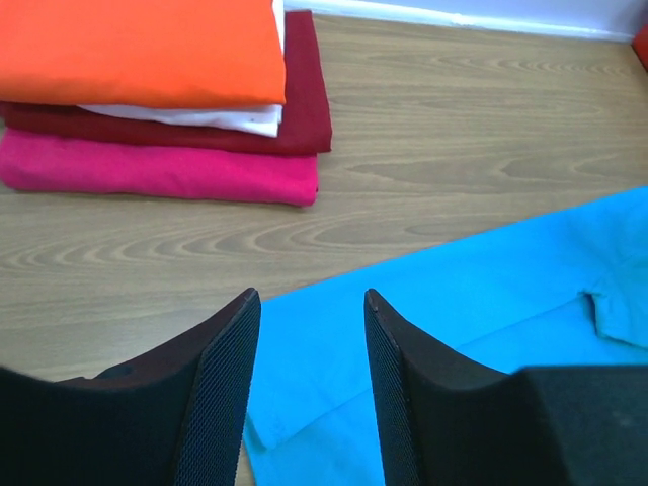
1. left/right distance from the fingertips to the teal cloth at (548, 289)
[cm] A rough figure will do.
Looks like 24 centimeters to the right.
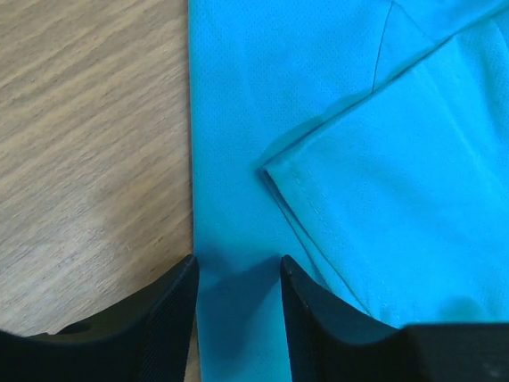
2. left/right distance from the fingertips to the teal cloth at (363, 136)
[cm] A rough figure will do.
Looks like 6 centimeters to the right.
